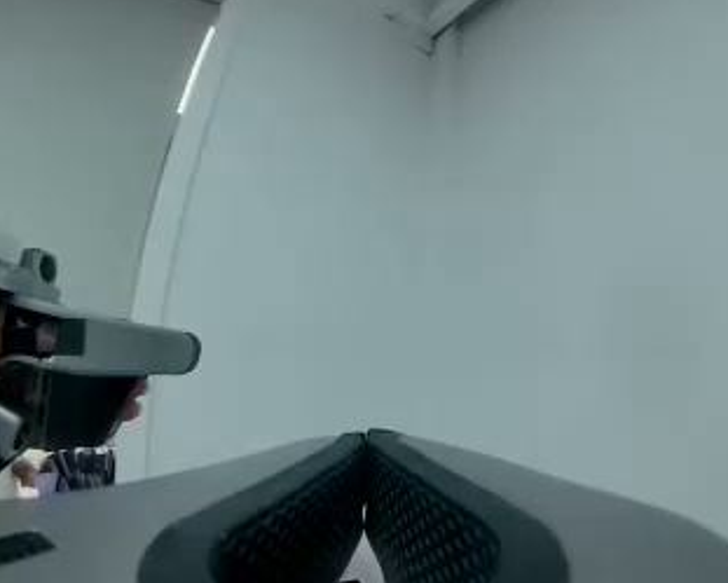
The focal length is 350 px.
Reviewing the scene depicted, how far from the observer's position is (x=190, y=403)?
103.0 cm

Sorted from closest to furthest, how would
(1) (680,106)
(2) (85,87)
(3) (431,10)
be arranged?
(1) (680,106)
(2) (85,87)
(3) (431,10)

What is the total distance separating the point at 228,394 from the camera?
42.72 inches

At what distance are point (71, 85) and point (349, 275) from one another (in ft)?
4.15

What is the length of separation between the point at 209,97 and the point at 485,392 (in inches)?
53.36

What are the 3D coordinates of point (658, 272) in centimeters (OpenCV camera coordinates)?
(69.9, -2.7, 69.3)

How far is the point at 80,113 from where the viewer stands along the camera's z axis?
964 mm

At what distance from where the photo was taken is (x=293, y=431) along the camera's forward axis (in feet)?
3.88

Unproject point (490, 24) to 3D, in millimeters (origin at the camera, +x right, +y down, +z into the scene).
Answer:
(545, -1131, 1209)

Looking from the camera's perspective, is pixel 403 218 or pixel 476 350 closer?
pixel 476 350

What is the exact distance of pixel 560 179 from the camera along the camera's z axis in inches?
36.90

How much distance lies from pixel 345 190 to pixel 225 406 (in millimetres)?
850

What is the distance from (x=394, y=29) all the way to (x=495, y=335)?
4.655 feet

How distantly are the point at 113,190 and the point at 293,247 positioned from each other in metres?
0.67

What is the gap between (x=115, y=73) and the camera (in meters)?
1.01

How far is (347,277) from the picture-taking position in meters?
1.27

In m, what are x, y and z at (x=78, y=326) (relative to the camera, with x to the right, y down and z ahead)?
(-0.138, 0.020, 0.146)

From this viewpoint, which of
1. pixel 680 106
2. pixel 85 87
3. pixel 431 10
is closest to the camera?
pixel 680 106

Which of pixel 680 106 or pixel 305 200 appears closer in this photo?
pixel 680 106

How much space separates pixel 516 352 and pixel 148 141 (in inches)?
56.39

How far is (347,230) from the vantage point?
1.27 meters

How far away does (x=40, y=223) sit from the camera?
0.92m

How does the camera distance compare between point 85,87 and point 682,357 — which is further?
point 85,87
